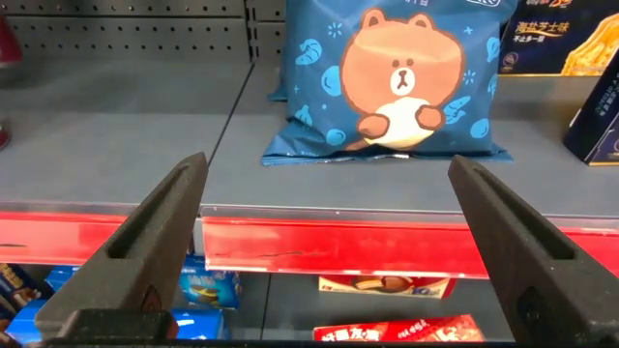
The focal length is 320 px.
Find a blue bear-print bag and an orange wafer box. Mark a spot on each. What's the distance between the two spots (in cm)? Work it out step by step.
Blue bear-print bag: pixel (390, 62), depth: about 25.8 cm
Orange wafer box: pixel (455, 329), depth: about 47.7 cm
Gap in the image plane: about 36.4 cm
Depth gap = 47.7 - 25.8 = 21.9 cm
Straight-line distance = sqrt(gap in the image plane^2 + depth gap^2) = sqrt(36.4^2 + 21.9^2) = 42.5 cm
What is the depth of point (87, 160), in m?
0.279
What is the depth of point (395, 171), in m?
0.267
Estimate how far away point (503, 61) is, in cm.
42.7
